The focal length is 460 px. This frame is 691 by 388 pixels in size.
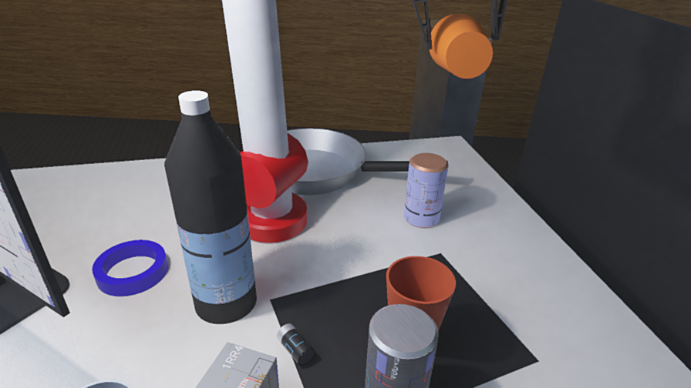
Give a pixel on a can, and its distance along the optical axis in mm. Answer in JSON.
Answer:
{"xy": [425, 189], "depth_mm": 786}

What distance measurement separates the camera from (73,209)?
0.855 metres

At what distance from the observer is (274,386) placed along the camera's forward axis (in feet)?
1.694

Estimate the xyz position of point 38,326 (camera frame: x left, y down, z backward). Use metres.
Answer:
(0.414, 0.178, -0.625)

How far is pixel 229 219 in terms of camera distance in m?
0.554

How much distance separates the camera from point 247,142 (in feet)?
2.362

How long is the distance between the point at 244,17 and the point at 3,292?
20.39 inches

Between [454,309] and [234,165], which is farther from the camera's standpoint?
[454,309]

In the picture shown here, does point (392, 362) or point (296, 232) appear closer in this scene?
point (392, 362)

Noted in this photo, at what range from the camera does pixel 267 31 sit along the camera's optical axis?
0.635 m

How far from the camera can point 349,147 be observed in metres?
1.036

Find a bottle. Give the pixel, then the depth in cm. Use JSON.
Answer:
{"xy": [211, 214], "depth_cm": 53.8}

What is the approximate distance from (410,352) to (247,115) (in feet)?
1.359

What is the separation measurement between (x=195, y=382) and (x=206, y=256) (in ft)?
0.494

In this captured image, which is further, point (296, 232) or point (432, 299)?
point (296, 232)

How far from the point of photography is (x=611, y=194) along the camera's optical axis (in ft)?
3.128

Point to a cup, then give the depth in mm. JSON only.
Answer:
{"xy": [461, 46], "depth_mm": 495}

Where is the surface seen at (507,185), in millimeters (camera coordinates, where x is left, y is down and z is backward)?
(-336, -17, -965)

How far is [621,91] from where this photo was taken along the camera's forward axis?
35.55 inches

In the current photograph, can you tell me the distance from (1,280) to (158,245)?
0.710ft
